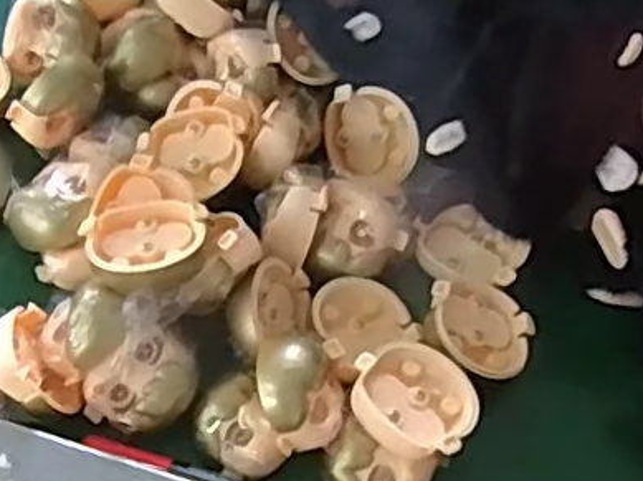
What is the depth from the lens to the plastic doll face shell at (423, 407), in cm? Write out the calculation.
Opposite edges: (350, 400), (479, 400)
True span across the line of sight ≈ 5.2 cm
Apparent span = 479 − 350 = 129 px
Focal length ≈ 940 px
Distance from the camera = focal length × true span ÷ apparent span = 940 × 5.2 ÷ 129 = 37.9 cm
